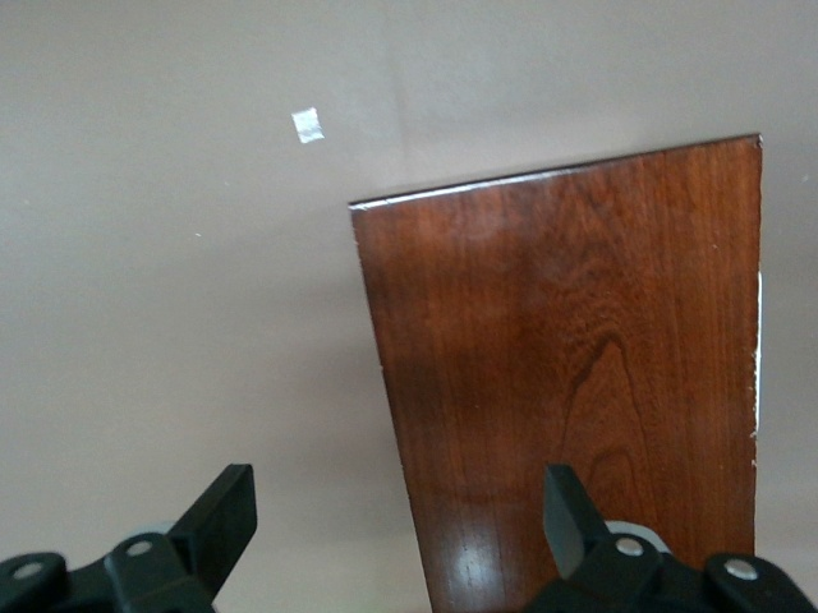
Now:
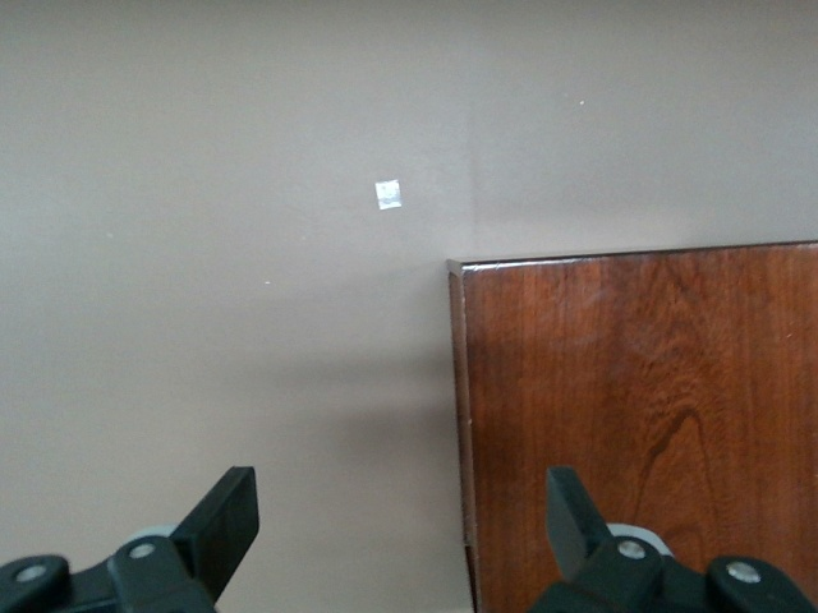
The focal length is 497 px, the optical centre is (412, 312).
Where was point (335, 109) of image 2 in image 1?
[236, 34]
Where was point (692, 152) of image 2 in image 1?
[639, 38]
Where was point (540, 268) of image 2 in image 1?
[433, 200]
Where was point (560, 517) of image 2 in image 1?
on the gripper
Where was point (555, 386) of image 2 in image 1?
[465, 324]
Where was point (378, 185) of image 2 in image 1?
[296, 117]
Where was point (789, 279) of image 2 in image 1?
[713, 183]
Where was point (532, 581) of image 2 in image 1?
[464, 514]
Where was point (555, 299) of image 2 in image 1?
[454, 232]
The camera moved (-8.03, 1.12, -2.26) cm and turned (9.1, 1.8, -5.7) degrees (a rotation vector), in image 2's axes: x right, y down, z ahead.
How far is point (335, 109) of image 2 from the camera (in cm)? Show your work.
Same point in image 1: (236, 34)
Lens distortion: small
With the camera's turn undone = (236, 34) rotated by (-9.1, -1.8, 5.7) degrees = (255, 112)
Parallax in x = 255 − 335 = -80 px
Pixels from centre = 255 − 412 = -157 px
Depth = (focal length × move right − pixels from centre × move ahead) ÷ parallax = (497 × (-8.03) − (-157) × (-2.26)) ÷ (-80) = (-3990.91 − 354.82) ÷ (-80) = -4345.73 ÷ (-80) = 54.3 cm
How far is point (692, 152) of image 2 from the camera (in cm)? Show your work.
Same point in image 1: (639, 38)
Lens distortion: small
With the camera's turn undone = (639, 38) rotated by (-9.1, -1.8, 5.7) degrees = (626, 157)
Parallax in x = 626 − 692 = -66 px
Pixels from centre = 626 − 412 = 214 px
Depth = (focal length × move right − pixels from centre × move ahead) ÷ parallax = (497 × (-8.03) − 214 × (-2.26)) ÷ (-66) = (-3990.91 − (-483.64)) ÷ (-66) = -3507.27 ÷ (-66) = 53.1 cm
